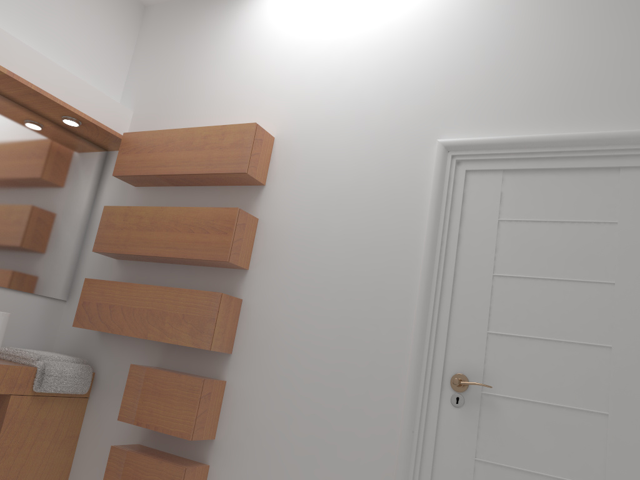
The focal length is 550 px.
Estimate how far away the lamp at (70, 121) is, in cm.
283.6
